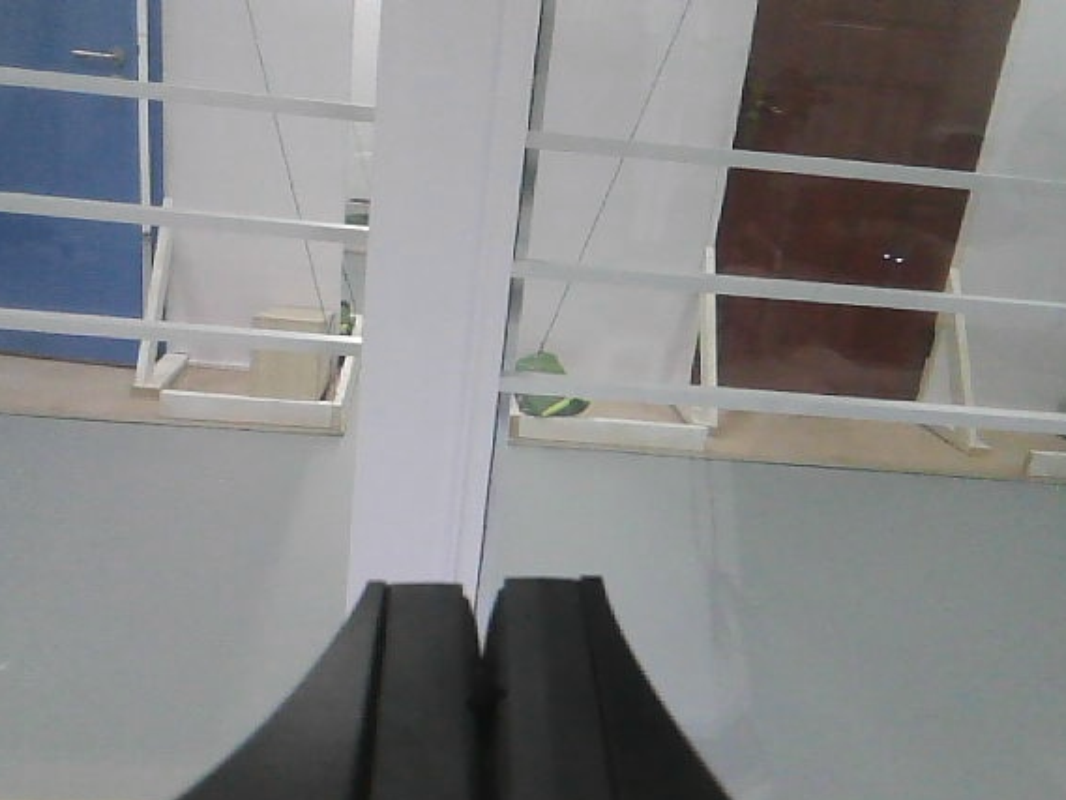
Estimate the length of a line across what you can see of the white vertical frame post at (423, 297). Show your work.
Real size ≈ 7.5 cm
Edges: (367, 294), (507, 303)
Apparent size = √((507 - 367)² + (303 - 294)²) = 140 px
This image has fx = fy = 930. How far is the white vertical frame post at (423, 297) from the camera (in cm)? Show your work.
Depth = focal length × real size / apparent size = 930 × 7.5 / 140 = 49.8 cm
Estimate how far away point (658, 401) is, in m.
0.528
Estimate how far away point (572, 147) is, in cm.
48.3
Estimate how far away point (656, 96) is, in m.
0.488
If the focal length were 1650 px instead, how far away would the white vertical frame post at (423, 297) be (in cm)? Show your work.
Depth = focal length × real size / apparent size = 1650 × 7.5 / 140 = 88.4 cm
